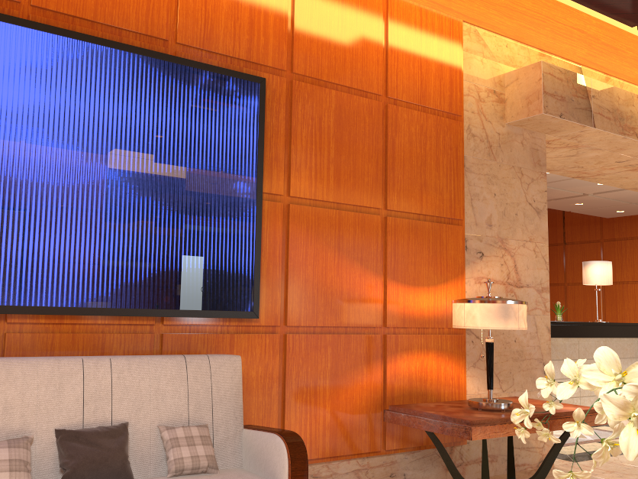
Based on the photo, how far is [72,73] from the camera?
341cm

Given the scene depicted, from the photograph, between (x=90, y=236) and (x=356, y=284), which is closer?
(x=90, y=236)

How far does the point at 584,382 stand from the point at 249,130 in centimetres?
288

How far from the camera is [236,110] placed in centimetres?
396

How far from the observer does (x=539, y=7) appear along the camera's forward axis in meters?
5.92

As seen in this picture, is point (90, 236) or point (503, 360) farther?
point (503, 360)

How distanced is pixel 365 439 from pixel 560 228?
10.5 metres

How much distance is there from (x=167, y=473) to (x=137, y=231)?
1.22 metres

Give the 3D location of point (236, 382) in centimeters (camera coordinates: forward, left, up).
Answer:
(357, 44, -75)

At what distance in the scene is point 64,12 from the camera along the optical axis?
3.46m

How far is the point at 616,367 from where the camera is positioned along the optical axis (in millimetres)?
1428

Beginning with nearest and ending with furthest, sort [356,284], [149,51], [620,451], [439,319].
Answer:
1. [620,451]
2. [149,51]
3. [356,284]
4. [439,319]

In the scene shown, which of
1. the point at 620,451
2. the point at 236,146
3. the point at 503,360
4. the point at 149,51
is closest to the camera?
the point at 620,451

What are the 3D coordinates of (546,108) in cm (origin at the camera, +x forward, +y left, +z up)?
(529, -176, 101)

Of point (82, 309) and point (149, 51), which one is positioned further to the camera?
point (149, 51)

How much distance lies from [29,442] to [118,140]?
155cm

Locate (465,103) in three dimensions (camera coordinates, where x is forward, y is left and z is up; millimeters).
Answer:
(5292, -1142, 1058)

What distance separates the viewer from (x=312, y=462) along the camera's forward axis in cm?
417

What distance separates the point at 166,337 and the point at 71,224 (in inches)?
31.3

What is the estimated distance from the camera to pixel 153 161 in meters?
3.63

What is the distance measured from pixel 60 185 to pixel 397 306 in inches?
93.1

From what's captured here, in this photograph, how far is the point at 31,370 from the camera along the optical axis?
3.00 m

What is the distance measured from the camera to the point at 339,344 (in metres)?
4.33
